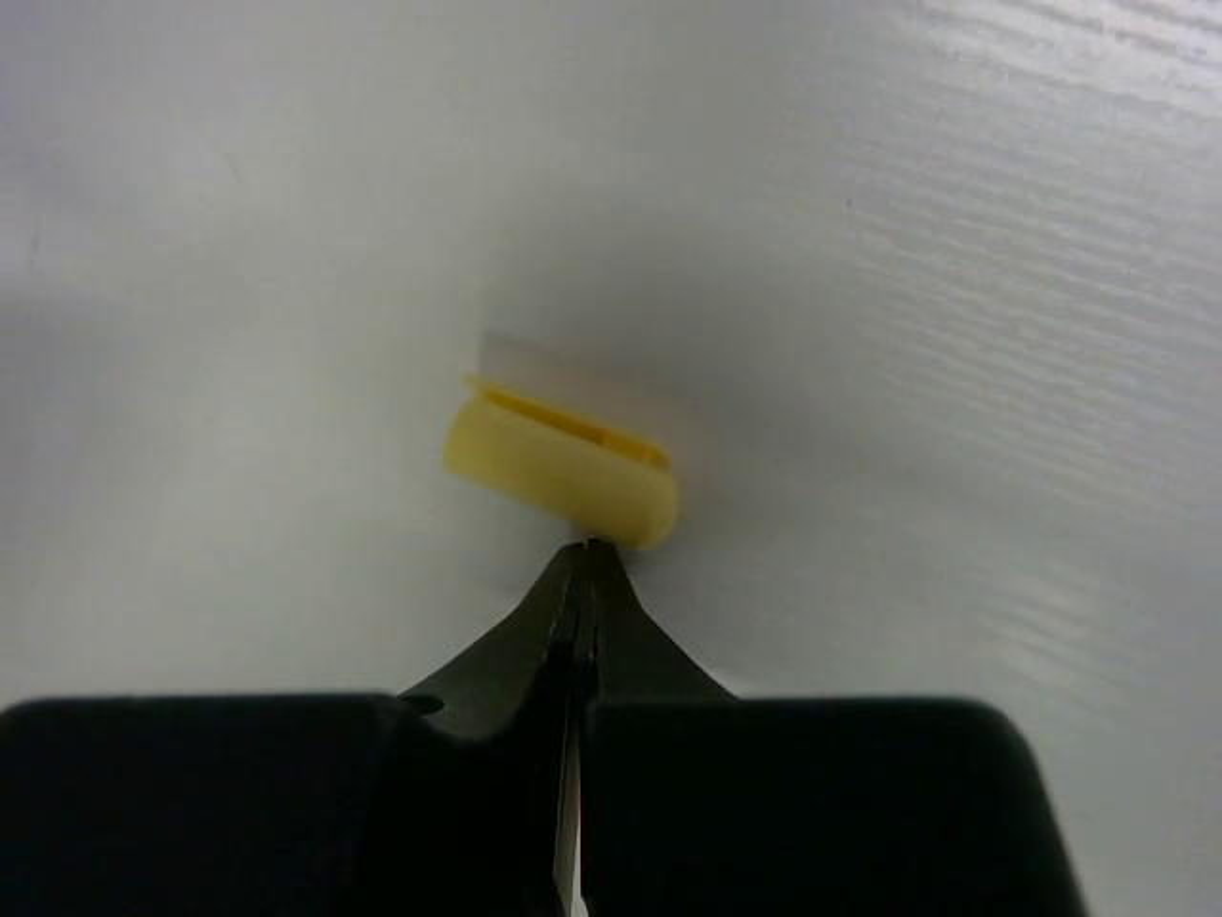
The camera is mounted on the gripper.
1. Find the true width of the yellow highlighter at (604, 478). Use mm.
19 mm
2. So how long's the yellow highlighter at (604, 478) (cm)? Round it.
4 cm
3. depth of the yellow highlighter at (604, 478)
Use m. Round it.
0.13 m
